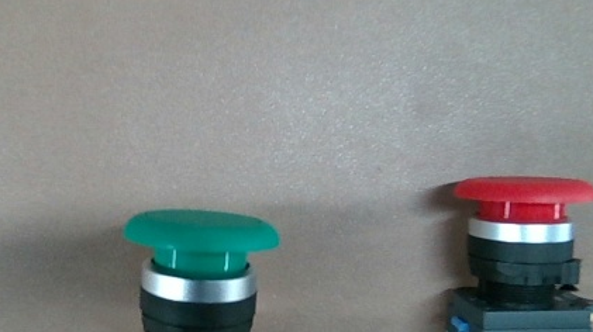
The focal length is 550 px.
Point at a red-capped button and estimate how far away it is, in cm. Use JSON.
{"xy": [509, 199], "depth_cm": 15.4}
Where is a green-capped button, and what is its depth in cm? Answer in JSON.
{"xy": [199, 244], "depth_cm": 12.9}
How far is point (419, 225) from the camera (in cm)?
18.3
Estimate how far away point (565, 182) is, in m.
0.16
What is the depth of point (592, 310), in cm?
15.7
